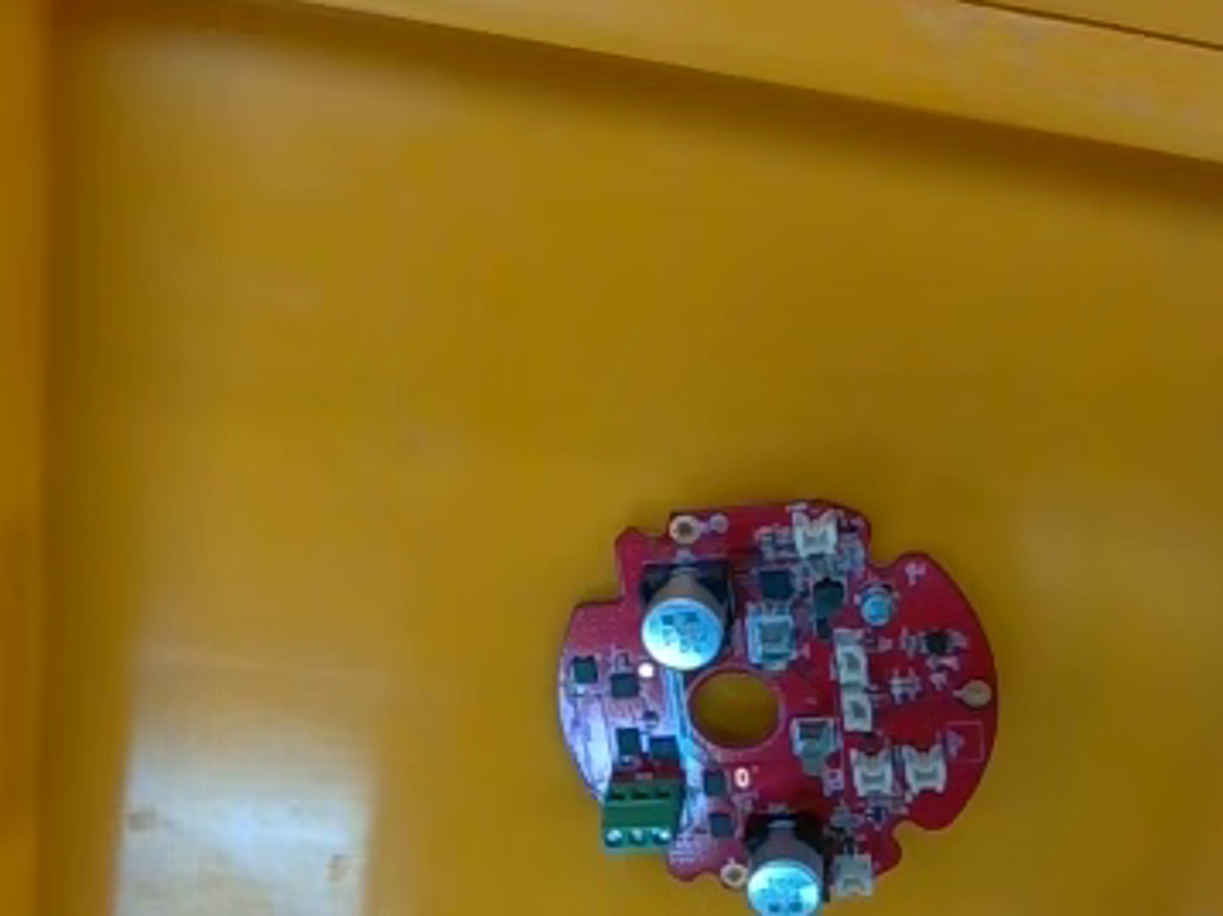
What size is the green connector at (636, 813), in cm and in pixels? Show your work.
True span ≈ 1.7 cm
Edge pixels: (602, 813), (681, 813)
Apparent span = 681 - 602 = 79 px
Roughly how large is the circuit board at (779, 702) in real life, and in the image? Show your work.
True span ≈ 9.0 cm
Edge pixels: (561, 702), (995, 702)
Apparent span = 995 - 561 = 434 px
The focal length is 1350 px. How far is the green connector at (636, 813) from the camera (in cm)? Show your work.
Distance from the camera = focal length × true span / apparent span = 1350 × 1.7 / 79 = 29.1 cm
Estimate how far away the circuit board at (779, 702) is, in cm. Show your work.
Distance from the camera = focal length × true span / apparent span = 1350 × 9.0 / 434 = 28.0 cm
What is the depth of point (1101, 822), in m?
0.31
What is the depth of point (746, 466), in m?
0.27
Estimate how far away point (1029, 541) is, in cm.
28.2
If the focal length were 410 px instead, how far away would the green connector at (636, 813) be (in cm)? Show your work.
Distance from the camera = focal length × true span / apparent span = 410 × 1.7 / 79 = 8.8 cm
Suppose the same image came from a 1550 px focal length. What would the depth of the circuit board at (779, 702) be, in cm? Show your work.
Distance from the camera = focal length × true span / apparent span = 1550 × 9.0 / 434 = 32.1 cm
